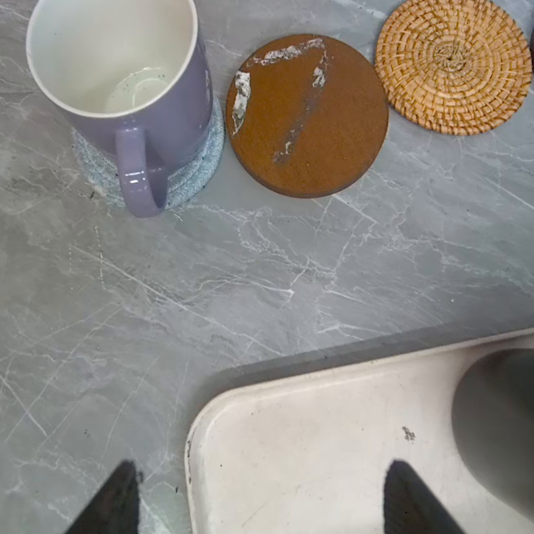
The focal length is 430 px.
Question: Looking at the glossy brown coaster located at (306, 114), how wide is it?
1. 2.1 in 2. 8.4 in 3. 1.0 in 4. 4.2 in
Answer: 4

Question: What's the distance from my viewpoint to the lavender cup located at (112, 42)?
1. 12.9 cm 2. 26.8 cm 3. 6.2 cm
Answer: 2

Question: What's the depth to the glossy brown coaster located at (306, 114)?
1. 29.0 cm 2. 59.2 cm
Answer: 1

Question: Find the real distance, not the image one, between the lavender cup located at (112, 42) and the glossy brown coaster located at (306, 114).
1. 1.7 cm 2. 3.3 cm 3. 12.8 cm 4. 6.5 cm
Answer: 3

